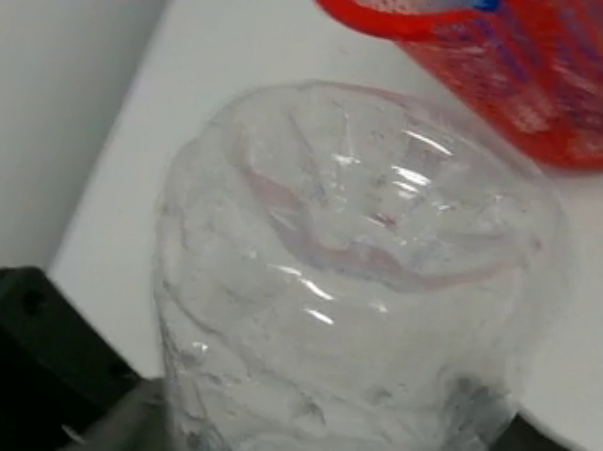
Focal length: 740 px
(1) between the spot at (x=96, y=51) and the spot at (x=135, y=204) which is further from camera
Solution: spot at (x=96, y=51)
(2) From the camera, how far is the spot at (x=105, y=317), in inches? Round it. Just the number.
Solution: 29
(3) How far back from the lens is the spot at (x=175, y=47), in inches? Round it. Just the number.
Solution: 34
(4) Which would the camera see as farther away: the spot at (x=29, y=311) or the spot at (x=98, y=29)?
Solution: spot at (x=98, y=29)
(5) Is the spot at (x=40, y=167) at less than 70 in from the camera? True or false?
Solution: True
